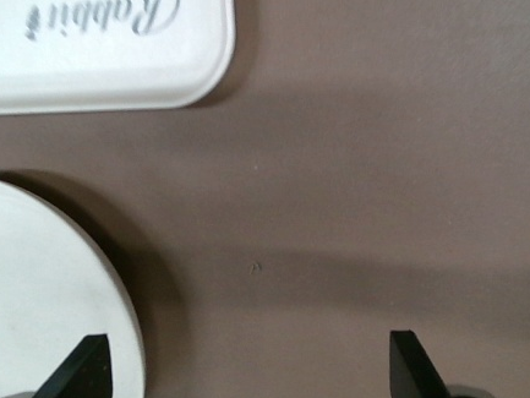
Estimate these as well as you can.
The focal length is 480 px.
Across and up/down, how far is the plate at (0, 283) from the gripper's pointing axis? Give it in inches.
left by 6.1; down by 0.8
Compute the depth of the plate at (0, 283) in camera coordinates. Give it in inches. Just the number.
10.9
